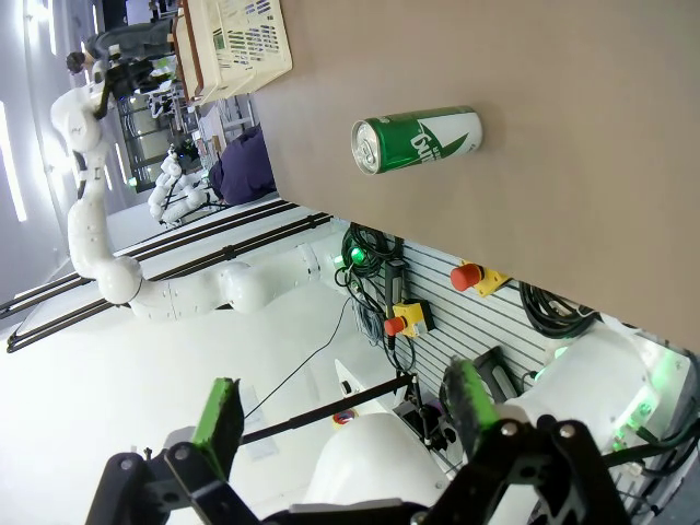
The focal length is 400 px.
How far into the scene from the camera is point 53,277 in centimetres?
298.2

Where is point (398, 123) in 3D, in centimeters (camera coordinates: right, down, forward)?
(4.6, -13.5, 34.3)

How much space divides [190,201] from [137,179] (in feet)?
15.765

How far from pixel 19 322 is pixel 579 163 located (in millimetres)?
2234

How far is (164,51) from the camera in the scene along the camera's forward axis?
2608 millimetres

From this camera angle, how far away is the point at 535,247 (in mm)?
377

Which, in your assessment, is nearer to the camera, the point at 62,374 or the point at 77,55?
the point at 62,374

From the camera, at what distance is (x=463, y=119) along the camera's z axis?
1.220ft

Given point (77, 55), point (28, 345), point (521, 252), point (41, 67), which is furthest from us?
point (41, 67)

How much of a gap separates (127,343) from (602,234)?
1.788 metres

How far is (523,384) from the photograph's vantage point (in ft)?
2.152

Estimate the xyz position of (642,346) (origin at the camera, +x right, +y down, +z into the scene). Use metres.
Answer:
(0.373, 0.096, 0.397)

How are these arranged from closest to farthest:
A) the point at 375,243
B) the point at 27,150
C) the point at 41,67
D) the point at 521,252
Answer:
the point at 521,252 → the point at 375,243 → the point at 27,150 → the point at 41,67

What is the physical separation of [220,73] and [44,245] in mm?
3431

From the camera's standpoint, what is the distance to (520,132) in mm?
342

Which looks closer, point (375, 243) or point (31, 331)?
point (375, 243)

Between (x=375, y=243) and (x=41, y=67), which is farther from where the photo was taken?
(x=41, y=67)

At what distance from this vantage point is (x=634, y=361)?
39.9 cm

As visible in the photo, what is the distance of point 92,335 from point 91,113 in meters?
1.119

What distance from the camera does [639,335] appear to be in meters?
0.398

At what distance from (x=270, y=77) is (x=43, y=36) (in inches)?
189.93

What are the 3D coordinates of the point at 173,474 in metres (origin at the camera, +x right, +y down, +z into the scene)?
(-0.048, 0.056, 0.092)

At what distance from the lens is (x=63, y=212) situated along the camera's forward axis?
3565 millimetres
